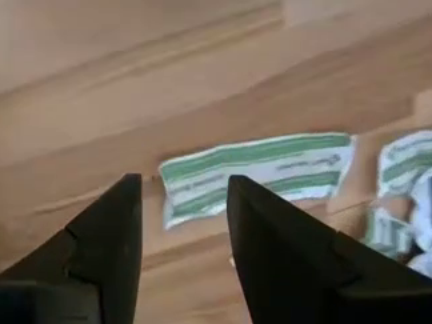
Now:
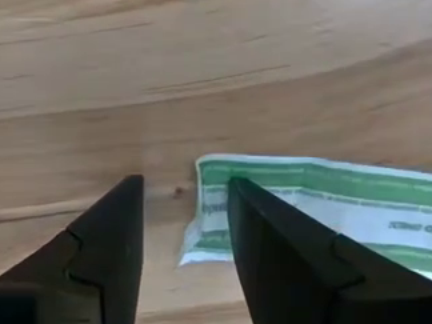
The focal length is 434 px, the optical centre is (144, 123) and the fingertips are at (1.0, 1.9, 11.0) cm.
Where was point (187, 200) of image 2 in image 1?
[159, 183]
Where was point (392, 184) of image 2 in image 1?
[271, 147]
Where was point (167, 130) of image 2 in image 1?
[139, 144]
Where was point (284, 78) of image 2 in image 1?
[200, 105]
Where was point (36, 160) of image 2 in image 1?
[65, 173]
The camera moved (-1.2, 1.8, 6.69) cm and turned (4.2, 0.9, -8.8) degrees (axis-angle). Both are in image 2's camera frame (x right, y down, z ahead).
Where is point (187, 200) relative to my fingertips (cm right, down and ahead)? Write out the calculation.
Same point in image 1: (159, 183)
Lens distortion: small
Without the rotation = (159, 183) rotated by (-4.2, -0.9, 8.8) degrees = (140, 217)
Parallax in x = 140 - 187 = -47 px
Pixels from centre = 140 - 144 = -4 px
Depth = (focal length * move right - pixels from centre * move ahead) / parallax = (434 * (-1.2) - (-4) * 6.69) / (-47) = (-520.8 - (-26.76)) / (-47) = -494.04 / (-47) = 10.5 cm
Right of the camera = (x - centre x) * depth / focal length = (187 - 144) * 10.5 / 434 = 1.0 cm
Down from the camera = (y - centre y) * depth / focal length = (200 - 123) * 10.5 / 434 = 1.9 cm
From the fingertips = (right, down, depth) - fingertips = (1.0, 1.9, 10.5) - (1.0, 1.9, 11.0) = (0.0, 0.0, -0.5) cm
Is that point where the fingertips would close? yes
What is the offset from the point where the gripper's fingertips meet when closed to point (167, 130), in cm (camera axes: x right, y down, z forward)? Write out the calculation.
Same point in image 1: (139, 144)
Lens distortion: small
Without the rotation = (139, 144) rotated by (-4.2, -0.9, 8.8) degrees = (127, 174)
Parallax in y = 174 - 130 = 44 px
Pixels from centre = 174 - 123 = 51 px
Depth = (focal length * move down - pixels from centre * move ahead) / parallax = (434 * 1.8 - 51 * 6.69) / 44 = (781.2 - 341.19) / 44 = 440.01 / 44 = 10.0 cm
Right of the camera = (x - centre x) * depth / focal length = (167 - 144) * 10.0 / 434 = 0.5 cm
Down from the camera = (y - centre y) * depth / focal length = (130 - 123) * 10.0 / 434 = 0.2 cm
From the fingertips = (right, down, depth) - fingertips = (0.5, 0.2, 10.0) - (1.0, 1.9, 11.0) = (-0.5, -1.7, -1.0) cm
Is that point where the fingertips would close? no
